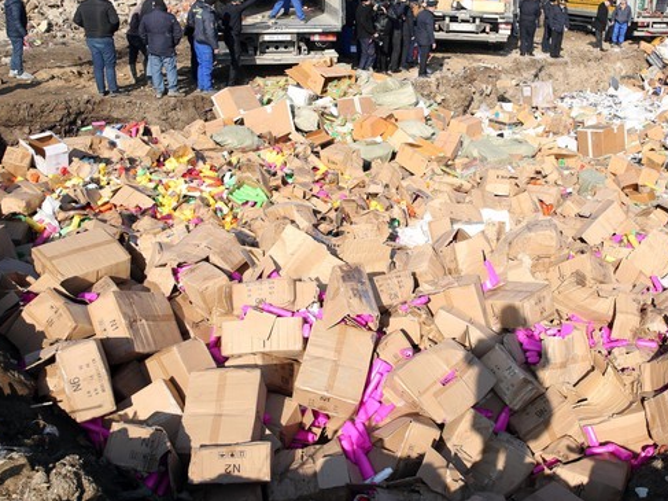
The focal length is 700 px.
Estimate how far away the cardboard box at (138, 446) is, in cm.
350.4
